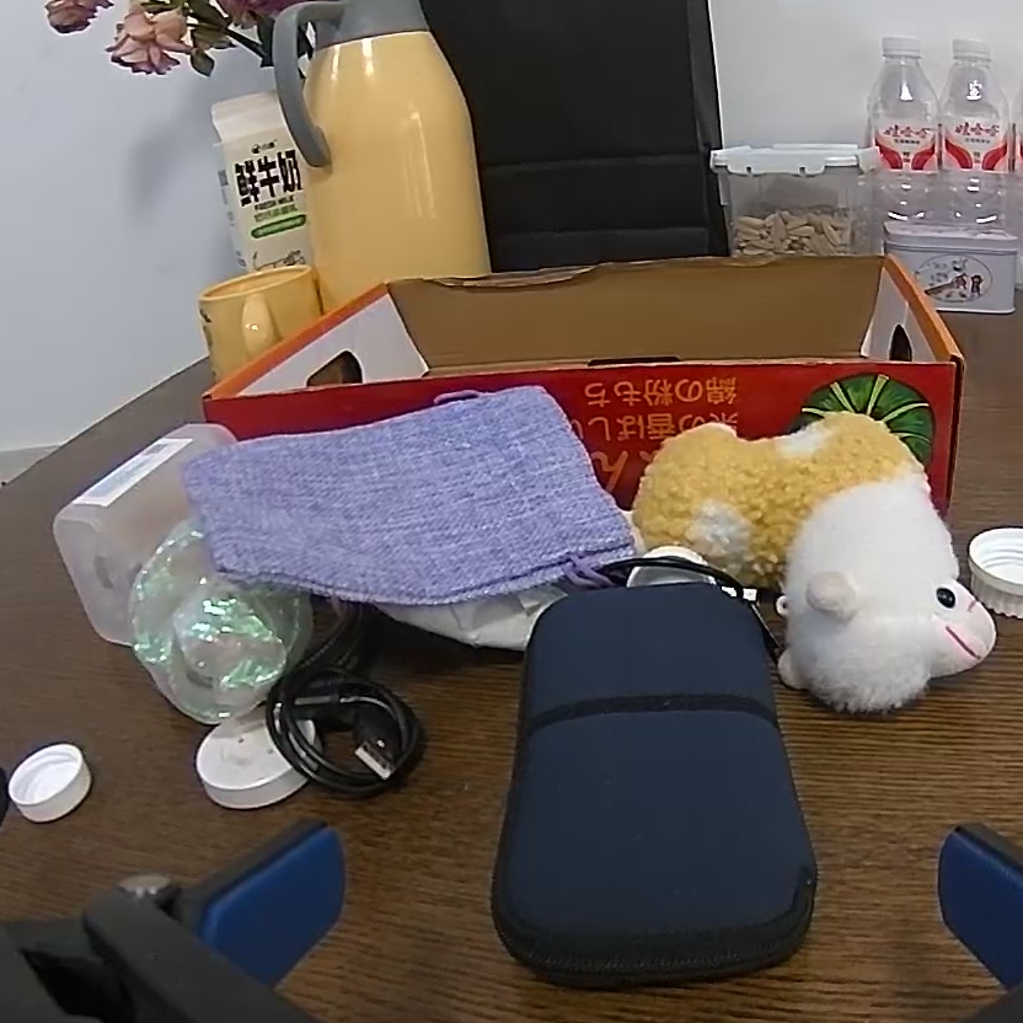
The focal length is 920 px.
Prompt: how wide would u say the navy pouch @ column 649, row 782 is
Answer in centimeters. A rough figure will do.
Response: 7

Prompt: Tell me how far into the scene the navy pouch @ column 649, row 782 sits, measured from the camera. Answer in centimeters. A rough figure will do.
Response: 21

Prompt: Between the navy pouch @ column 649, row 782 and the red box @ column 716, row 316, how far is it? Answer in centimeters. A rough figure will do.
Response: 40

